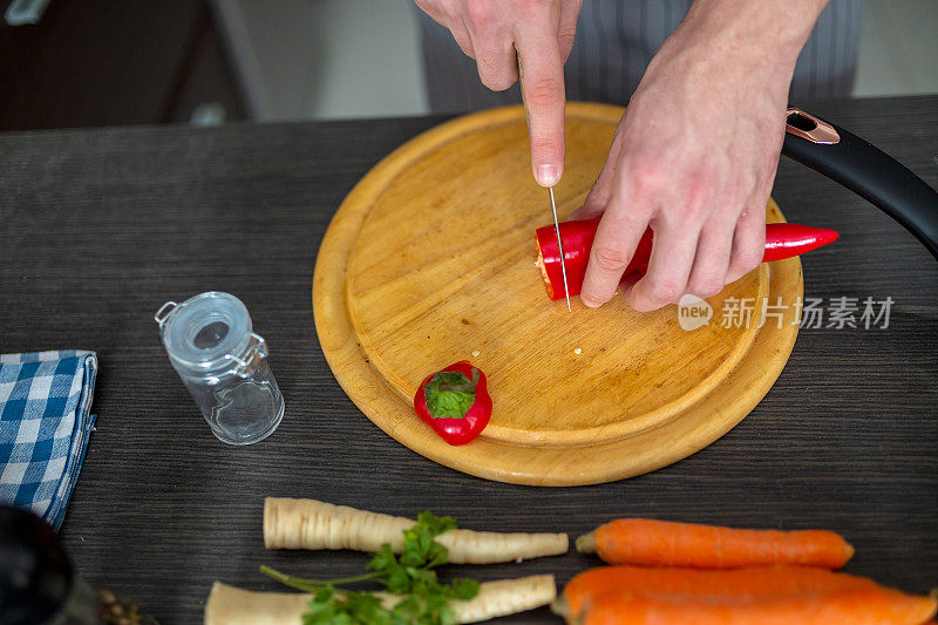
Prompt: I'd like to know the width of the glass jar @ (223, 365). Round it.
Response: 2 inches

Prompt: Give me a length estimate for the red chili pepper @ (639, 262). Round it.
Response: 8 inches

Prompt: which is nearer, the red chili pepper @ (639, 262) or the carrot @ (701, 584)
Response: The carrot

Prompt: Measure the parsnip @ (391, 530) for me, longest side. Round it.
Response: 7 inches

